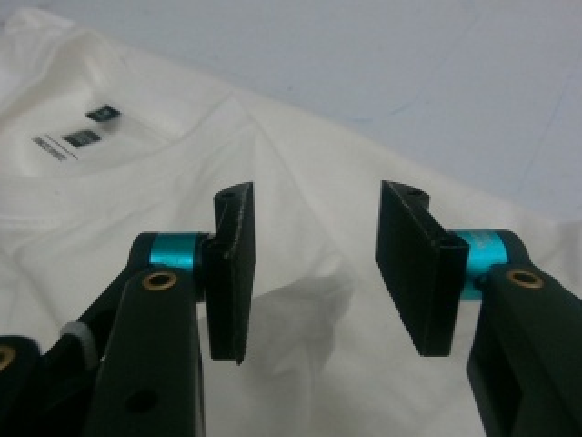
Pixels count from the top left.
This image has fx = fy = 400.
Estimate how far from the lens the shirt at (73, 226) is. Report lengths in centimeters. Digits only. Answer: 18.3
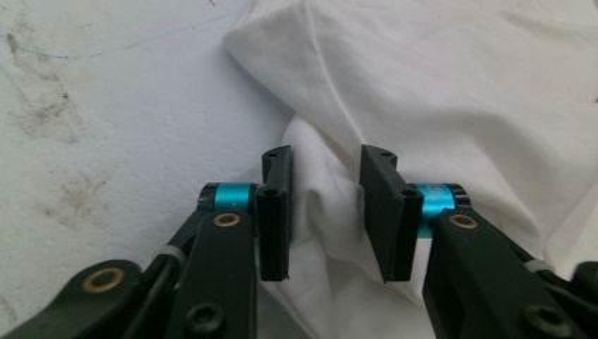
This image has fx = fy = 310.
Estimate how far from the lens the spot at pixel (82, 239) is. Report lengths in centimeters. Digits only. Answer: 9.1
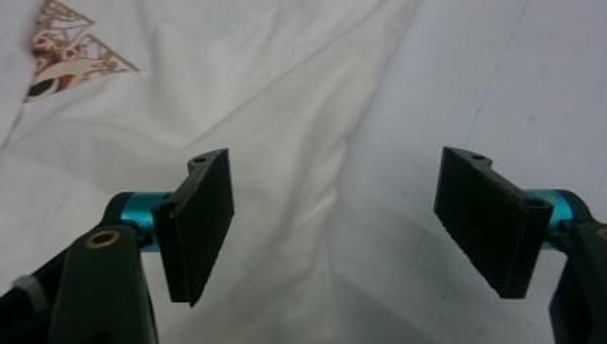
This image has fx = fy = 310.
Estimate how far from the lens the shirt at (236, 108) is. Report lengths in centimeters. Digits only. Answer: 14.2
